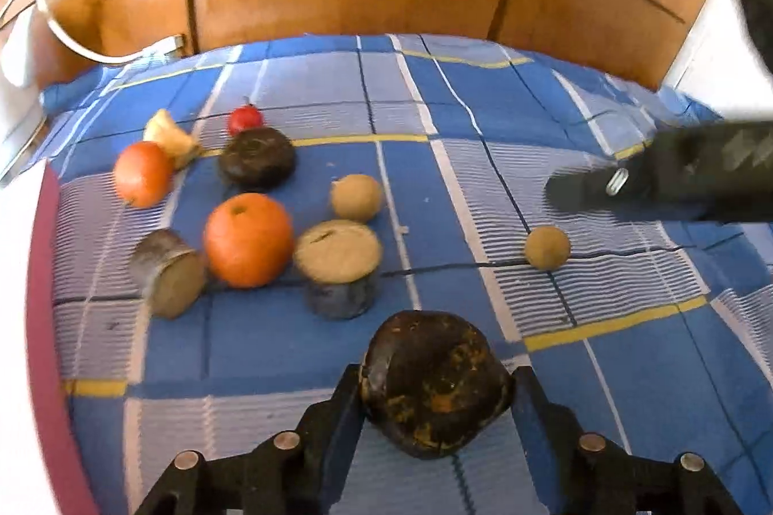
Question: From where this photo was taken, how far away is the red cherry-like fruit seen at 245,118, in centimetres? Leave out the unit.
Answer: 18.2

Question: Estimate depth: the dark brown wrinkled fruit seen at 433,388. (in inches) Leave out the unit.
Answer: 4.0

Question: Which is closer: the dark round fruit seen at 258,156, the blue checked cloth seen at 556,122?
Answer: dark round fruit

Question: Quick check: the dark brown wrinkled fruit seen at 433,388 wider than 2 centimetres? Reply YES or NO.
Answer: YES.

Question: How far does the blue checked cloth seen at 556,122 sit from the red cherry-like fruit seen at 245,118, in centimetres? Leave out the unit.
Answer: 25.8

